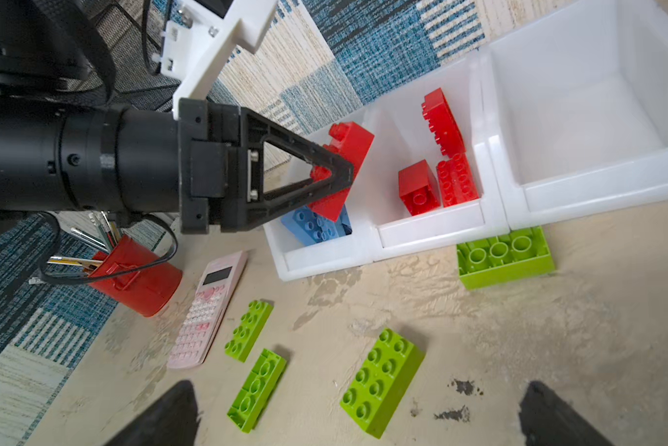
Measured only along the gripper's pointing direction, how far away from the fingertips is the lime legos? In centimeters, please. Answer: 10.0 centimetres.
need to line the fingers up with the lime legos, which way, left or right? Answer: Right.
